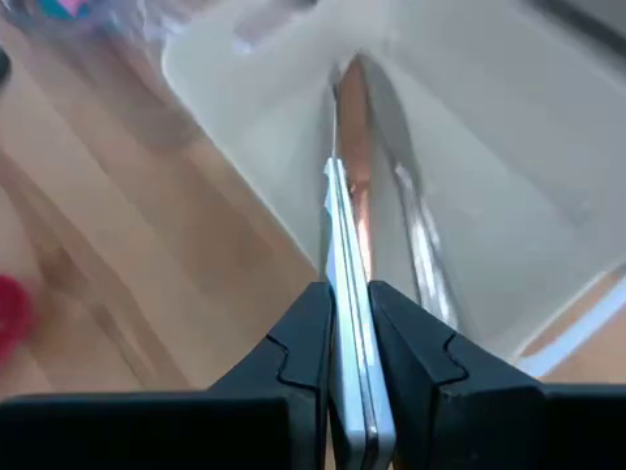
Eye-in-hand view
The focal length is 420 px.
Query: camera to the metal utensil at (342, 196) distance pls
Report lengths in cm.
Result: 12.8 centimetres
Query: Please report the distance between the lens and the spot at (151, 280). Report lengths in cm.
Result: 23.4 centimetres
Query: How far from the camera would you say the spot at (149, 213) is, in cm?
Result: 24.8 centimetres
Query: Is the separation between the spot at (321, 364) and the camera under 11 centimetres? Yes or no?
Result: yes
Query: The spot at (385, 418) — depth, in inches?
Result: 2.8 inches
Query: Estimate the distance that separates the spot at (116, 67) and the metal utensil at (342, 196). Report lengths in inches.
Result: 9.4 inches
